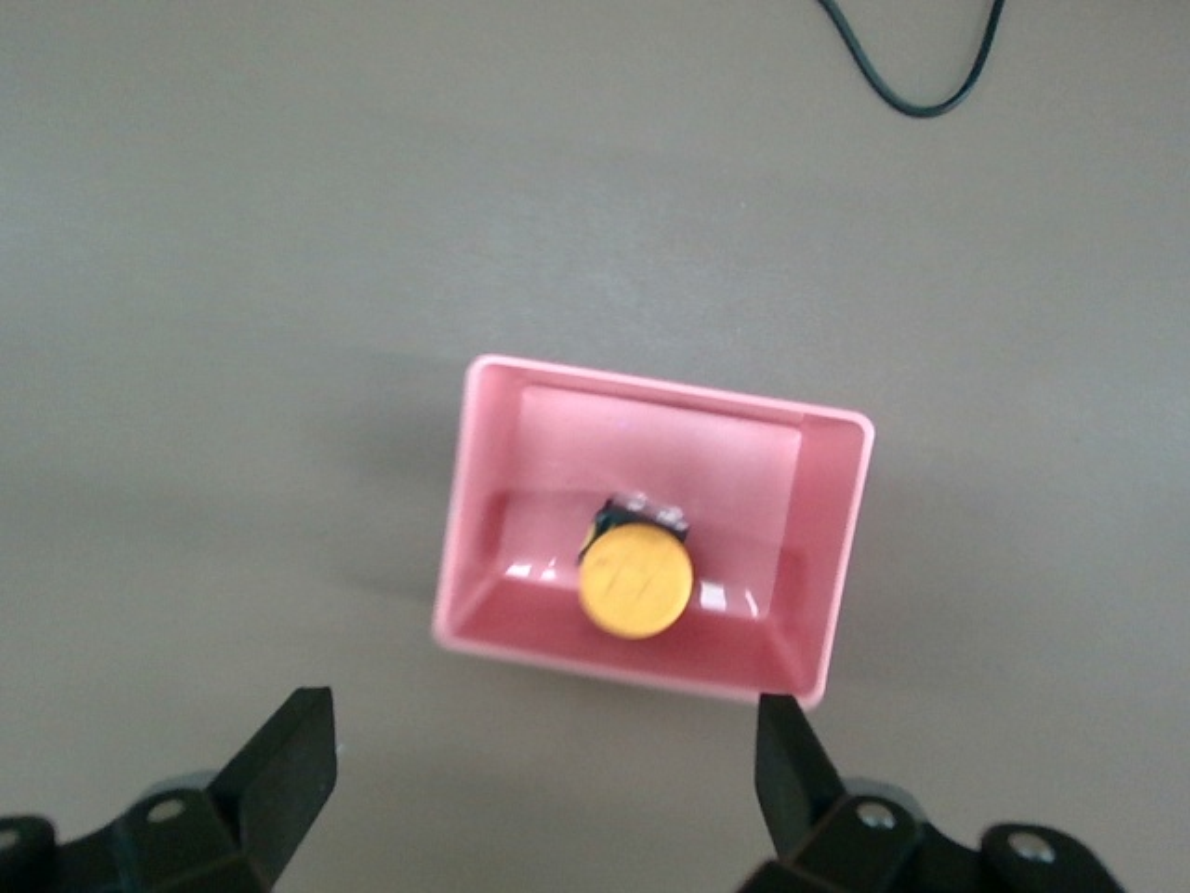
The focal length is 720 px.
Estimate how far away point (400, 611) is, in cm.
33.4
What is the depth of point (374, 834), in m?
0.344
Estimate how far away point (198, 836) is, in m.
0.102
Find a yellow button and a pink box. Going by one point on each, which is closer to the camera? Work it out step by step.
Yellow button: pixel (634, 572), depth ≈ 24.0 cm
Pink box: pixel (763, 473), depth ≈ 31.9 cm
Depths: 24.0 < 31.9
Closer: yellow button
